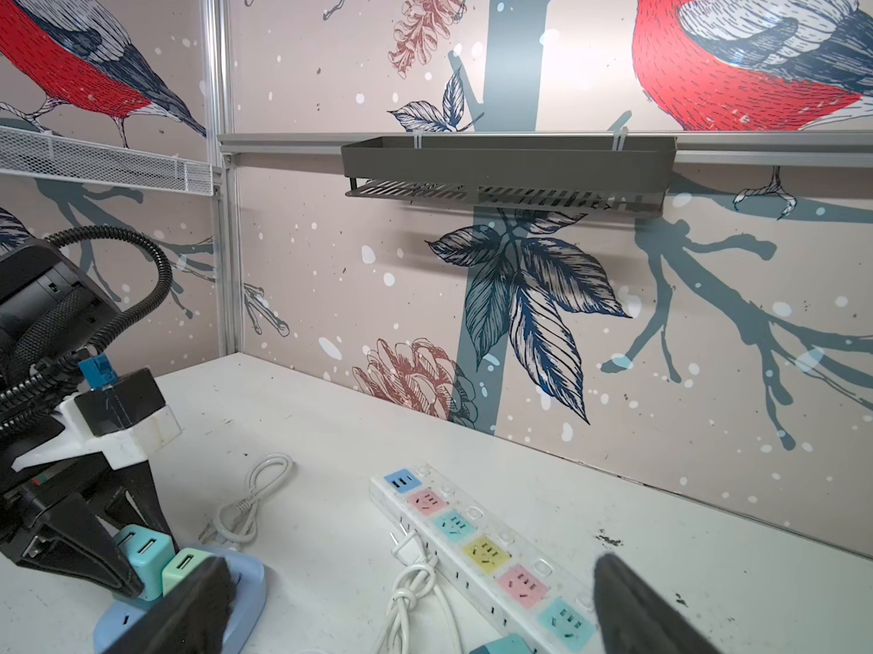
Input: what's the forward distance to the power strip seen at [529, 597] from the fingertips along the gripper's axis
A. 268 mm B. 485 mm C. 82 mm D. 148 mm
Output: D.
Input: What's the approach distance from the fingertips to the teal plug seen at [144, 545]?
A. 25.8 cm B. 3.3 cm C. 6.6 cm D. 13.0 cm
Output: D.
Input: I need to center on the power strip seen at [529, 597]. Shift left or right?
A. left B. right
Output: B.
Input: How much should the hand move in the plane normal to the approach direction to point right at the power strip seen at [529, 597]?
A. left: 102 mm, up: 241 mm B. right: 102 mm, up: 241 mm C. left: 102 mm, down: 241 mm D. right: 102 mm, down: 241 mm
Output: D.
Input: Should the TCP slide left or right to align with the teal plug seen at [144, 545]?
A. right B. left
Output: B.
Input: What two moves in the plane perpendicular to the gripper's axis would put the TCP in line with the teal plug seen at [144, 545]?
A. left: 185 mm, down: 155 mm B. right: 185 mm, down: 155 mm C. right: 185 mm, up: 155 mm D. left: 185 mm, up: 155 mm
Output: A.
